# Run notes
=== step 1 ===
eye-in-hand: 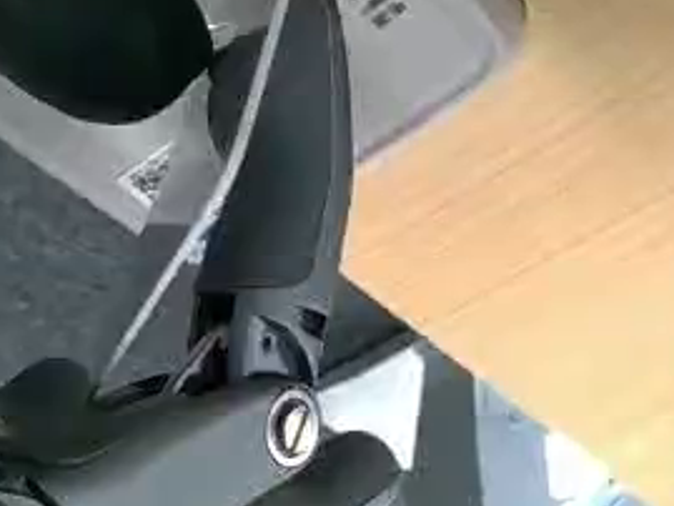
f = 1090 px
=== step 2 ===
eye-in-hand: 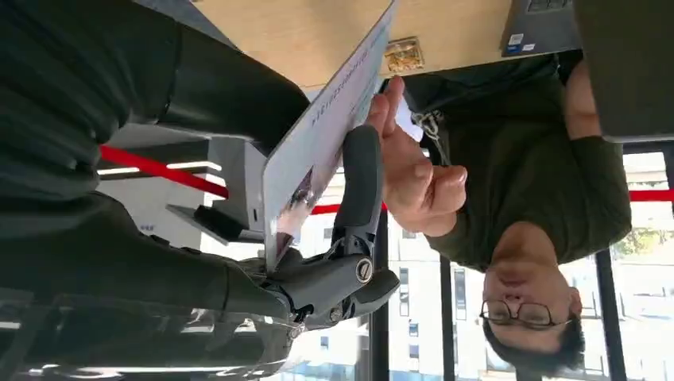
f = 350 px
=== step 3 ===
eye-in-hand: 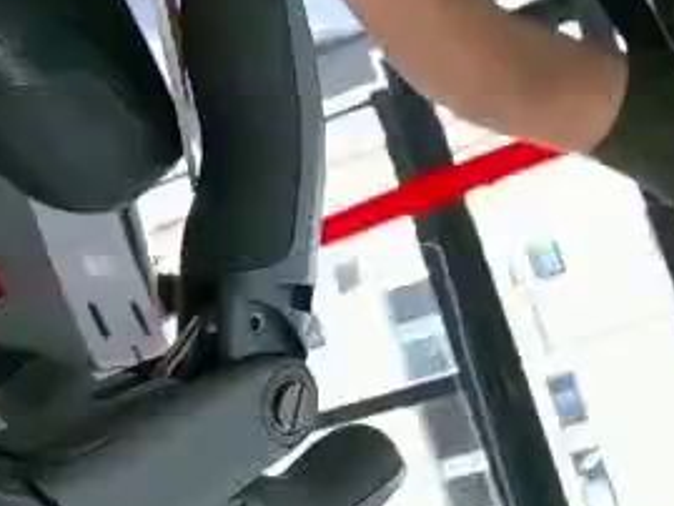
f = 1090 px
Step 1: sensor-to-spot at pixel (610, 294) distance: 0.30 m
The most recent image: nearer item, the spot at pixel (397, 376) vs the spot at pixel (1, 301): The spot at pixel (1, 301)
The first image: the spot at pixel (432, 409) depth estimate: 1.55 m
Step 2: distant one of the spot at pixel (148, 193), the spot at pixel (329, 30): The spot at pixel (148, 193)
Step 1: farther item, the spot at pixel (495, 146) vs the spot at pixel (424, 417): The spot at pixel (424, 417)
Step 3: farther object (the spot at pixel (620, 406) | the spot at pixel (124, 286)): The spot at pixel (620, 406)
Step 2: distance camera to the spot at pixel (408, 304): 3.39 m
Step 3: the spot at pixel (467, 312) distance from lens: 3.64 m
